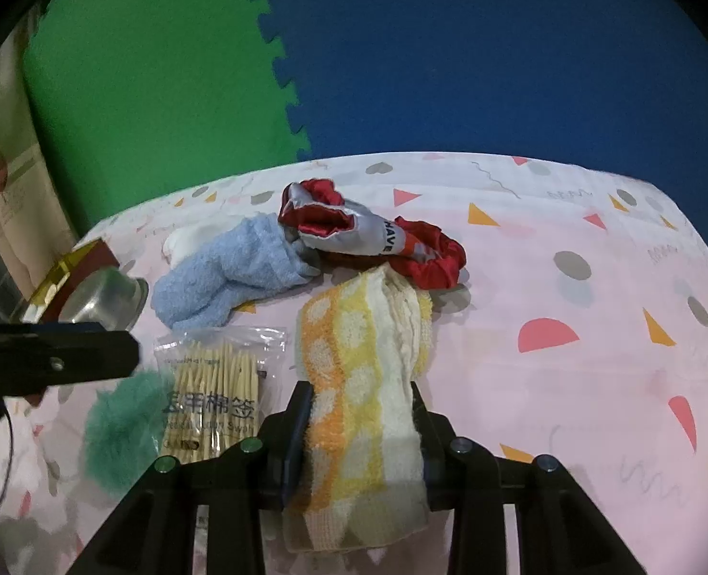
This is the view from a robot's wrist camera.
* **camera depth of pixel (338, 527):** 61 mm
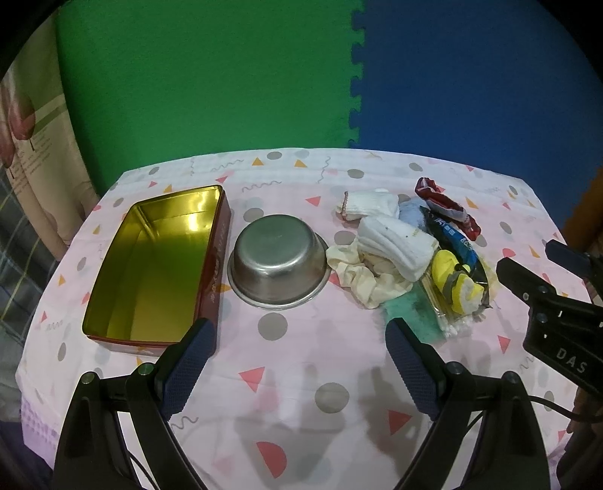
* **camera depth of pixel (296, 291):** 249 mm
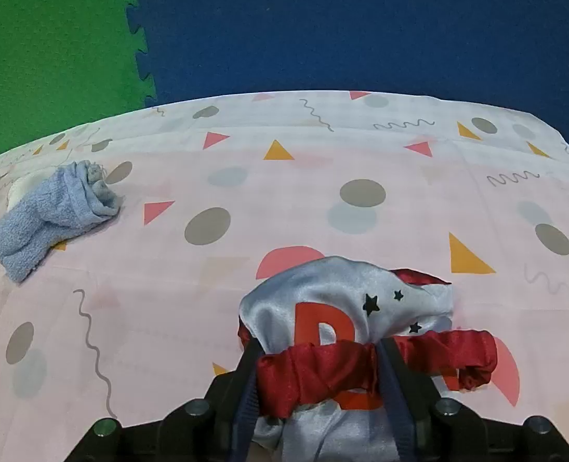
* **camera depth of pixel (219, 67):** 367 mm
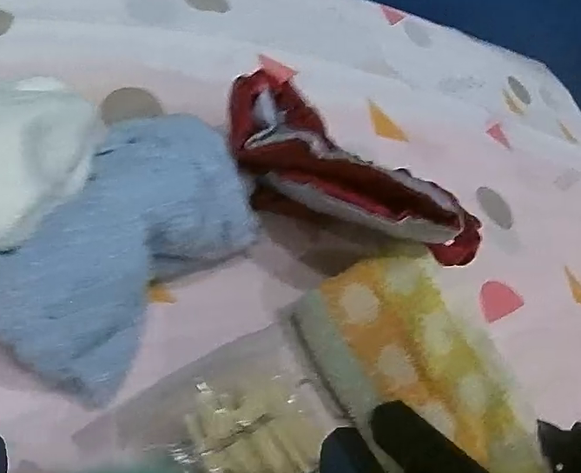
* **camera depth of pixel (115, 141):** 175 mm
